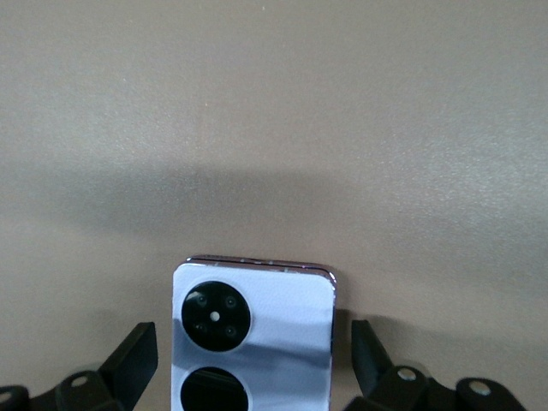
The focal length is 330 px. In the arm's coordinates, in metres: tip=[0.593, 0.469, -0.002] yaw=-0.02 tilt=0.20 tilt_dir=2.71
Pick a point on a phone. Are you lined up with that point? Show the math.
Phone: at (253, 318)
Where the gripper would land: (254, 327)
Gap right in the picture ~ 0.006 m
Gap up in the picture ~ 0.012 m
Picture right, in the arm's axes = (cos(yaw), sin(yaw)) = (cos(-0.02), sin(-0.02)) = (1.000, -0.020)
Picture up, in the arm's axes = (-sin(yaw), cos(yaw)) = (0.020, 1.000)
Move = gap right * picture right + gap up * picture up = 0.006 * (1.000, -0.020) + 0.012 * (0.020, 1.000) = (0.006, 0.012) m
Target = tip + move = (0.593, 0.469) + (0.006, 0.012) = (0.599, 0.481) m
Distance to move = sqrt(0.006**2 + 0.012**2) = 0.013 m
Lined up (within 0.02 m)? 0.013 < 0.02, so yes
